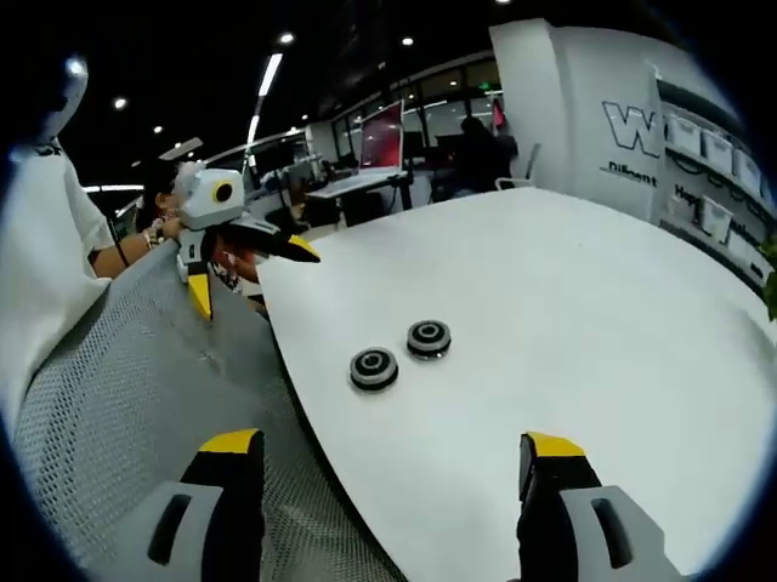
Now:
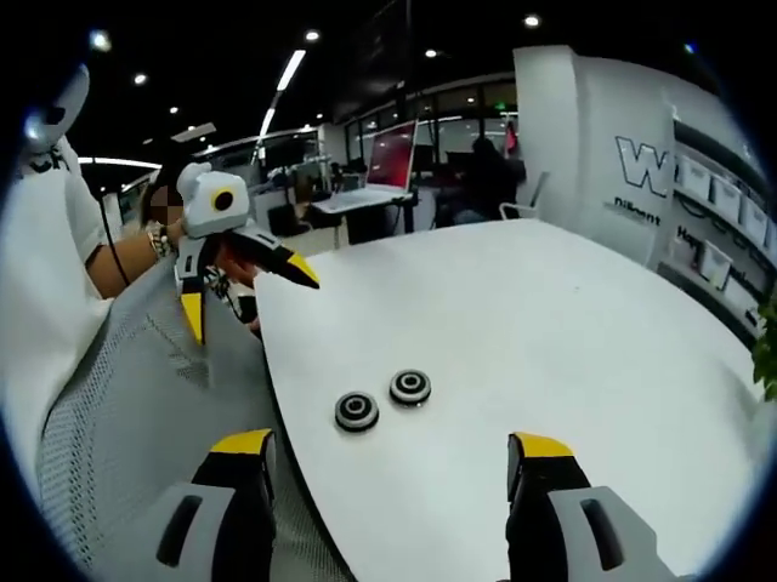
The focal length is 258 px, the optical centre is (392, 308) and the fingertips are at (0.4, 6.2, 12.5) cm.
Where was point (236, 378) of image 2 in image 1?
[245, 357]
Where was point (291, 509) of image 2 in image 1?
[310, 494]
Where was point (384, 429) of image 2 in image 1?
[404, 384]
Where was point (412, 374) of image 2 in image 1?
[429, 323]
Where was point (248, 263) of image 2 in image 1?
[247, 252]
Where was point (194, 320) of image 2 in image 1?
[202, 296]
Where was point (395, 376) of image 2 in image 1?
[411, 328]
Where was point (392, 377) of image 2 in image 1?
[409, 329]
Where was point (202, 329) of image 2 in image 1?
[210, 304]
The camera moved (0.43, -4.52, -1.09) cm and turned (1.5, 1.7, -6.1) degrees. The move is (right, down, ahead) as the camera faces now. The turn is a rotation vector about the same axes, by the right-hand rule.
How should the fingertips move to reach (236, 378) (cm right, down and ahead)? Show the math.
In image 1: (245, 357)
Lens distortion: too large to triangulate
Estimated depth: about 25.7 cm
Right of the camera: about -18.5 cm
Down from the camera: about 8.3 cm
From the fingertips = (right, down, depth) - fingertips = (-18.5, 8.3, 25.7) - (0.4, 6.2, 12.5) = (-18.9, 2.1, 13.2) cm
If I closed now, would that point be between the fingertips? no
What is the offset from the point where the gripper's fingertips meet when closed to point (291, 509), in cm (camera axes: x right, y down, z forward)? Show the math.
In image 1: (310, 494)
Lens distortion: too large to triangulate
Estimated depth: about 16.5 cm
Right of the camera: about -8.9 cm
Down from the camera: about 17.9 cm
From the fingertips = (right, down, depth) - fingertips = (-8.9, 17.9, 16.5) - (0.4, 6.2, 12.5) = (-9.3, 11.7, 4.0) cm
If I closed now, would that point be between the fingertips? no
